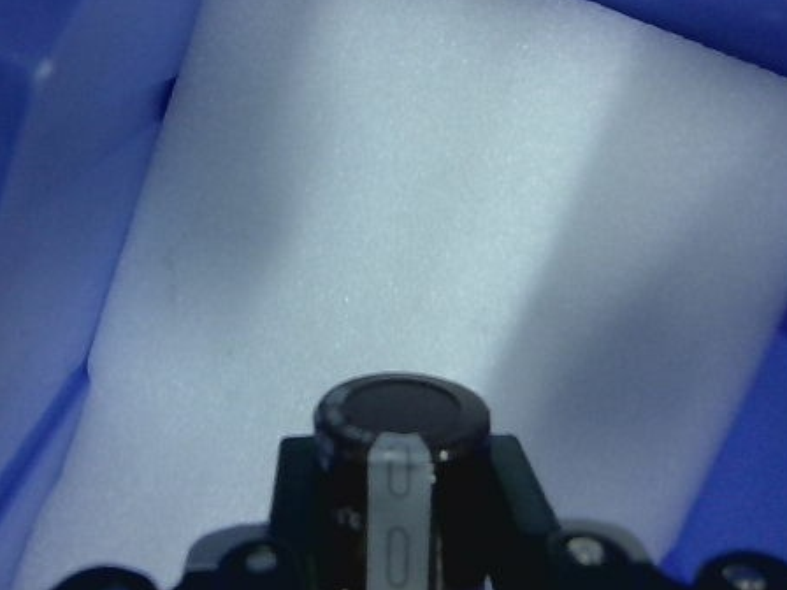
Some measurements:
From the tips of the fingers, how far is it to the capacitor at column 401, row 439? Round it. 3 cm
